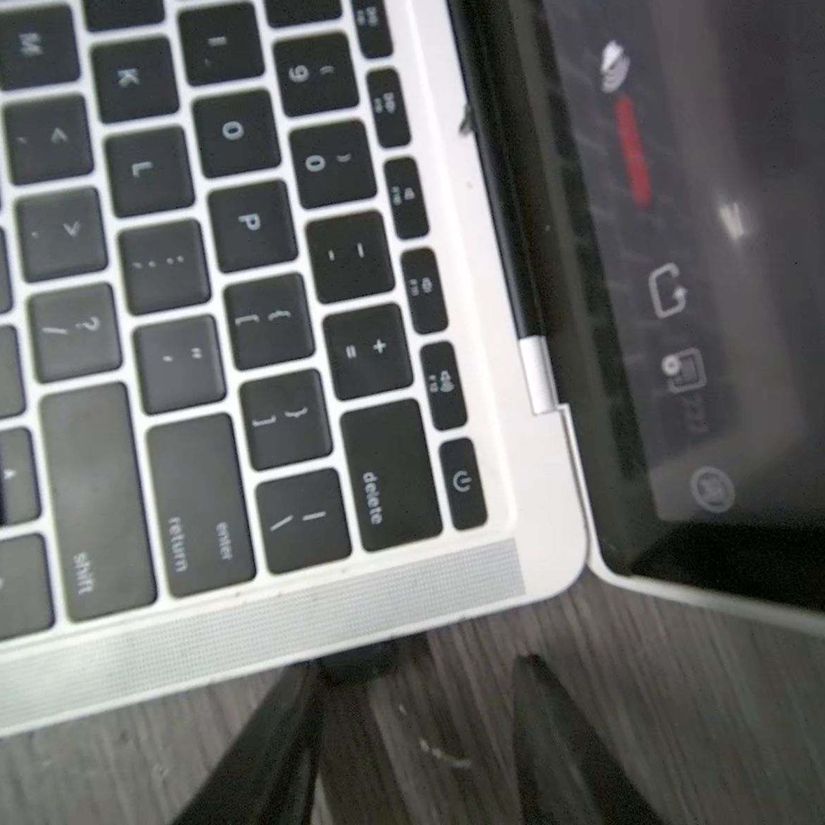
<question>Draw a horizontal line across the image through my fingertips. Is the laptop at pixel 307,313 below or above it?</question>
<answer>above</answer>
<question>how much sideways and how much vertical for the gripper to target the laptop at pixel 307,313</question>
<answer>left by 1.0 inches, up by 2.4 inches</answer>
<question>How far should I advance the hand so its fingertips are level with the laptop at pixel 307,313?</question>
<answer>1.2 inches</answer>
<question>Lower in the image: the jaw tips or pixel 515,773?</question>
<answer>pixel 515,773</answer>
